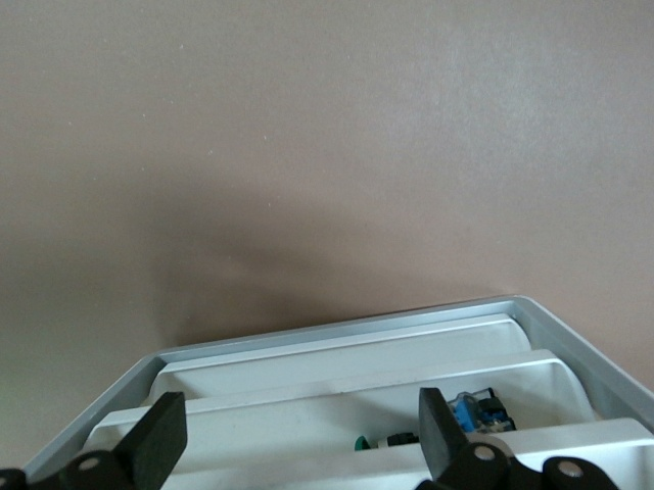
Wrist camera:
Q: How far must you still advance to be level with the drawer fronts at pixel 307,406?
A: 3.8 centimetres along the approach axis.
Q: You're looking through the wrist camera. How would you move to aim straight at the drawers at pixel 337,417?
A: Shift 1.4 centimetres to the right and 2.8 centimetres down.
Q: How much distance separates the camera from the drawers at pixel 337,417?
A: About 20.4 centimetres from the camera.
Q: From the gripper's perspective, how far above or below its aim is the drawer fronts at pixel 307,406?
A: Target offset 2.2 centimetres down.
